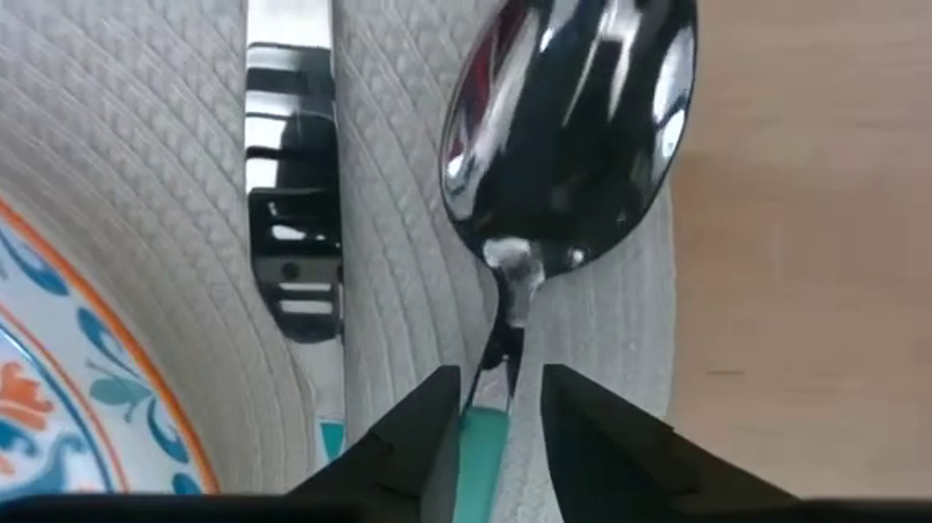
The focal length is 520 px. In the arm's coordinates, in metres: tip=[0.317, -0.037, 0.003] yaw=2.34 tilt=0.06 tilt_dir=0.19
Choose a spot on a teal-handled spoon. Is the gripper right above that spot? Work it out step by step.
Teal-handled spoon: pixel (567, 112)
Going straight down, the gripper lands at: (499, 383)
Error right in the picture ≈ 0.008 m
Error up in the picture ≈ 0.055 m
Picture right, in the arm's axes = (cos(yaw), sin(yaw)) = (cos(2.34), sin(2.34)) = (-0.696, 0.718)
Picture up, in the arm's axes = (-sin(yaw), cos(yaw)) = (-0.718, -0.696)
Move = error right · picture right + error up · picture up = 0.008 · (-0.696, 0.718) + 0.055 · (-0.718, -0.696) = (-0.045, -0.033) m
Goal = tip + move = (0.317, -0.037) + (-0.045, -0.033) = (0.272, -0.070) m
Distance to move = √((-0.045)² + (-0.033)²) = 0.056 m
Lined up (within 0.02 m)? 0.056 ≥ 0.02, so no
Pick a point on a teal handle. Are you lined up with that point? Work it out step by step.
Teal handle: pixel (479, 455)
Going straight down, the gripper lands at: (499, 383)
Error right in the picture ≈ -0.003 m
Error up in the picture ≈ -0.016 m
Picture right, in the arm's axes = (cos(yaw), sin(yaw)) = (cos(2.34), sin(2.34)) = (-0.696, 0.718)
Picture up, in the arm's axes = (-sin(yaw), cos(yaw)) = (-0.718, -0.696)
Move = error right · picture right + error up · picture up = -0.003 · (-0.696, 0.718) + (-0.016) · (-0.718, -0.696) = (0.014, 0.009) m
Goal = tip + move = (0.317, -0.037) + (0.014, 0.009) = (0.331, -0.028) m
Distance to move = √(0.014² + 0.009²) = 0.017 m
Lined up (within 0.02 m)? 0.017 < 0.02, so yes
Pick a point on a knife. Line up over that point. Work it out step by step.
Knife: pixel (288, 163)
Going straight down, the gripper lands at: (499, 383)
Error right in the picture ≈ -0.040 m
Error up in the picture ≈ 0.045 m
Picture right, in the arm's axes = (cos(yaw), sin(yaw)) = (cos(2.34), sin(2.34)) = (-0.696, 0.718)
Picture up, in the arm's axes = (-sin(yaw), cos(yaw)) = (-0.718, -0.696)
Move = error right · picture right + error up · picture up = -0.040 · (-0.696, 0.718) + 0.045 · (-0.718, -0.696) = (-0.004, -0.060) m
Goal = tip + move = (0.317, -0.037) + (-0.004, -0.060) = (0.313, -0.097) m
Distance to move = √((-0.004)² + (-0.060)²) = 0.060 m
Lined up before moving (within 0.02 m)? 0.060 ≥ 0.02, so no
